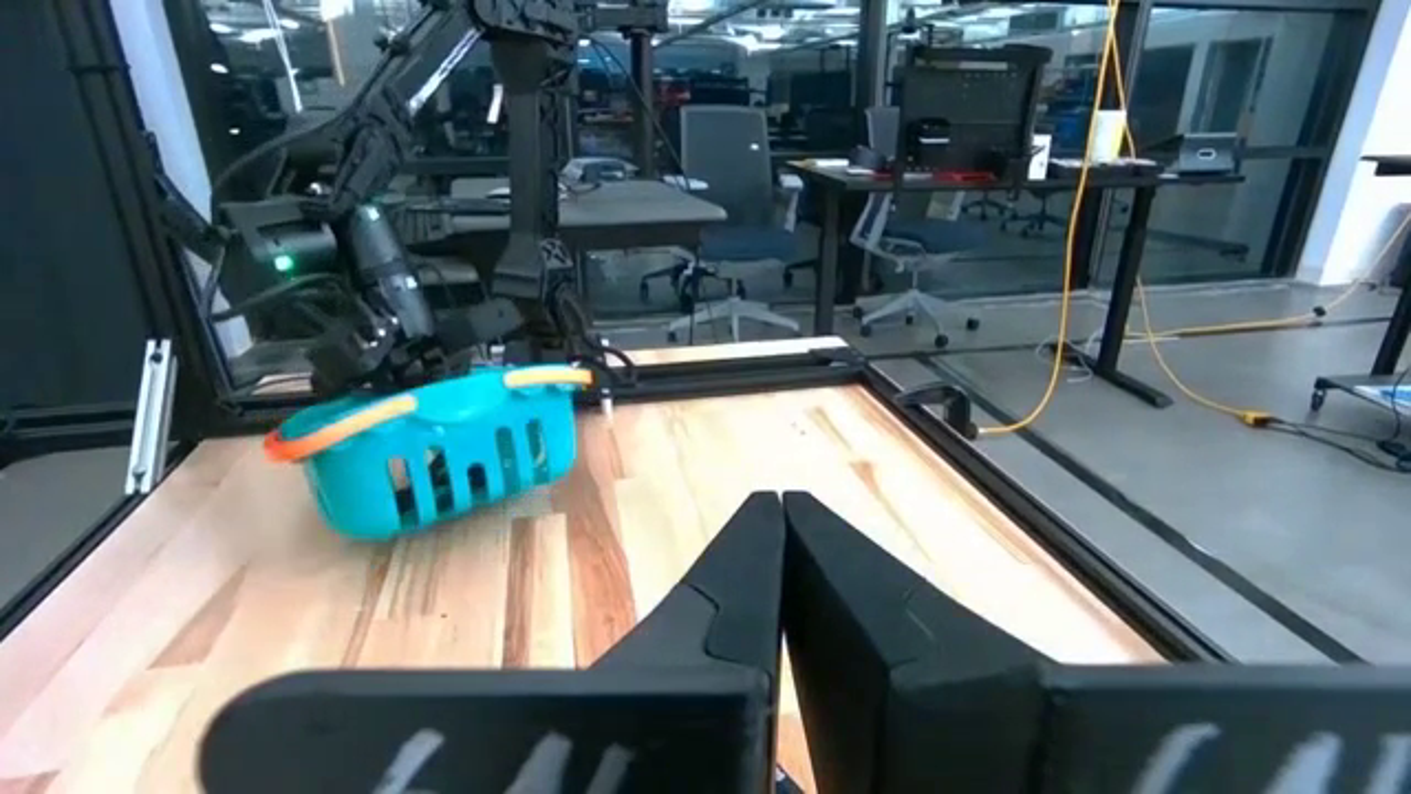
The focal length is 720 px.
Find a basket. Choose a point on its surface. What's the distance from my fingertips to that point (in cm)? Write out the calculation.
Where the fingertips would meet: pixel (785, 519), depth ~ 10.9 cm
Basket: pixel (419, 455), depth ~ 50.7 cm
Ahead = object depth - fingertip depth = 50.7 - 10.9 = 39.8 cm
Right of the fingertips ~ -22.1 cm
Down from the fingertips ~ 2.2 cm
Total distance = sqrt(ahead**2 + right**2 + down**2) = sqrt(39.8**2 + (-22.1)**2 + 2.2**2) = 45.6 cm
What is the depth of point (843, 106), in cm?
386.6
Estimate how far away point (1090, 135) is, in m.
2.611
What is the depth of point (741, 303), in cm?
355.1
